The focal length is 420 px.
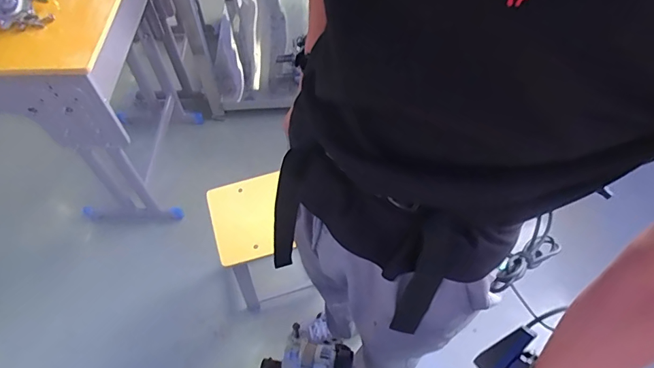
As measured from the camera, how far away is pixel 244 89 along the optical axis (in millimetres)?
2039

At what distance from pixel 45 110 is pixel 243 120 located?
805mm

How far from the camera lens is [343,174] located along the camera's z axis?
1.388 feet

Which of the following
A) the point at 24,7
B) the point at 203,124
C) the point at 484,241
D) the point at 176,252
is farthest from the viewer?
the point at 203,124

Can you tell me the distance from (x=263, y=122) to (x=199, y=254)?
0.62m

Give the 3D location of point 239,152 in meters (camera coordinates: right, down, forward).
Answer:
(-0.363, -0.129, 1.703)

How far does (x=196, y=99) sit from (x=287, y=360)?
1.38 meters

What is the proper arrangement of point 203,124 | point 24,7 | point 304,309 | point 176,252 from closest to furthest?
1. point 24,7
2. point 304,309
3. point 176,252
4. point 203,124

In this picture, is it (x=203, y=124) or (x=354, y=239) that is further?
(x=203, y=124)

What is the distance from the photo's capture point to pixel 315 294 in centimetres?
135.6

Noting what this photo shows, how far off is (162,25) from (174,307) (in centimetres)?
101.3

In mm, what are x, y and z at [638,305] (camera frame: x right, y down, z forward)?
(254, 101, 358)

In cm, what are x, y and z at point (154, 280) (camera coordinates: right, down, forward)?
(-63.0, 35.1, 145.5)

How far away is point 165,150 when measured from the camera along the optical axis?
1534 mm

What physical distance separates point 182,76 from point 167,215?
0.63 metres

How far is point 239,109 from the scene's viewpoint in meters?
1.79

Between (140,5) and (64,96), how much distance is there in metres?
0.39

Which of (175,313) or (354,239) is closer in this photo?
(354,239)

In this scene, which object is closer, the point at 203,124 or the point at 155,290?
the point at 155,290

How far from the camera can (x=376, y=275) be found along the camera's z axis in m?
0.48

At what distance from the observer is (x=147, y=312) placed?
1436 millimetres

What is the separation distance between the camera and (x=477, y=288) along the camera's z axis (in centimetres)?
45.6

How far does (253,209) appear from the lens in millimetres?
1083
